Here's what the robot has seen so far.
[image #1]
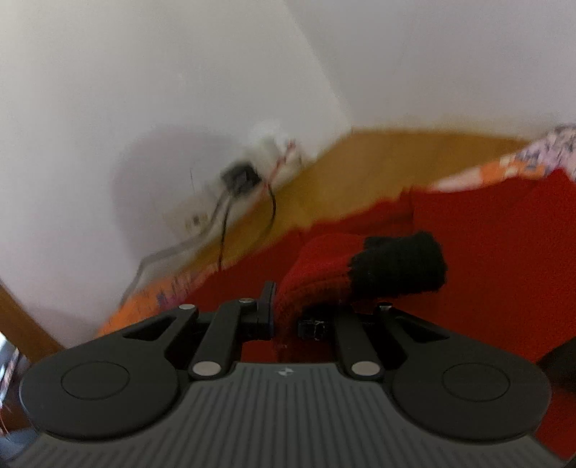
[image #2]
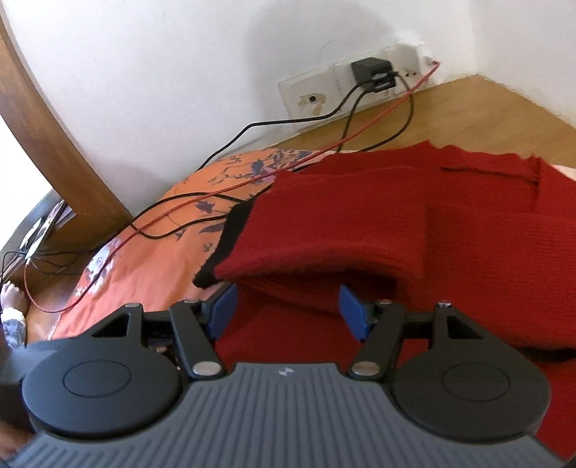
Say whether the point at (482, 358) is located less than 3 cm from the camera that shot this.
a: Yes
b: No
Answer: b
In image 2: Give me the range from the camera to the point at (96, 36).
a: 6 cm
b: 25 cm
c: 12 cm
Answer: b
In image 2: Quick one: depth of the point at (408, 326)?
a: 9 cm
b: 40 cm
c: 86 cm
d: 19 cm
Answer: a
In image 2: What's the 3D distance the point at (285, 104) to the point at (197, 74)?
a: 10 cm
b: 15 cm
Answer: b
